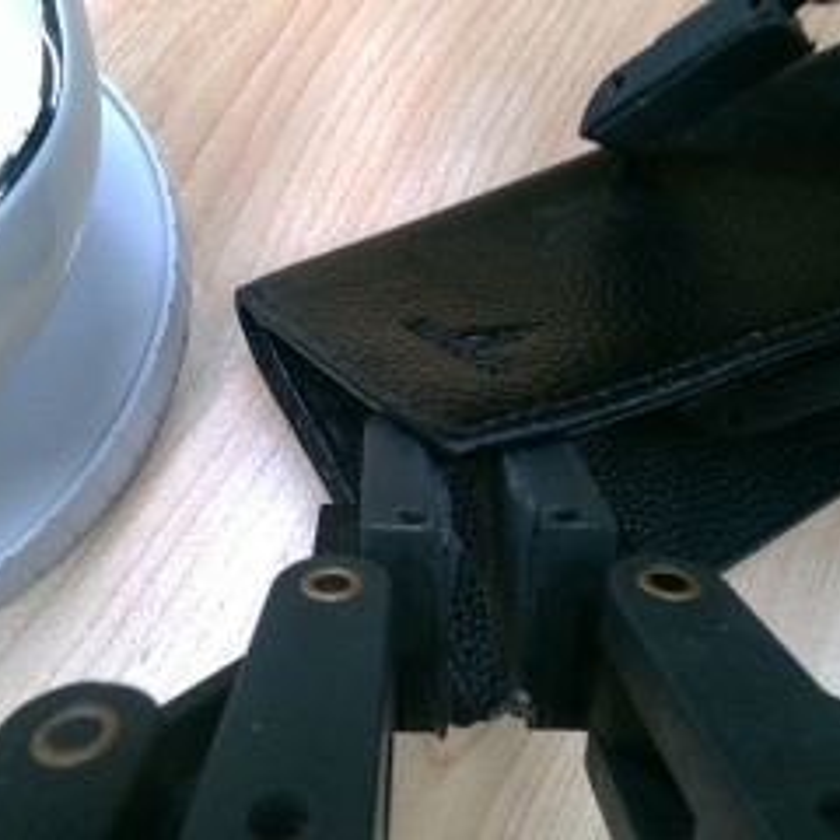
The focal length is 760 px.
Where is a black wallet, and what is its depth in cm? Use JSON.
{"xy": [694, 306], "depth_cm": 10.6}
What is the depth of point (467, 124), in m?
0.20
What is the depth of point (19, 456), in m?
0.15
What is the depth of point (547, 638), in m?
0.08
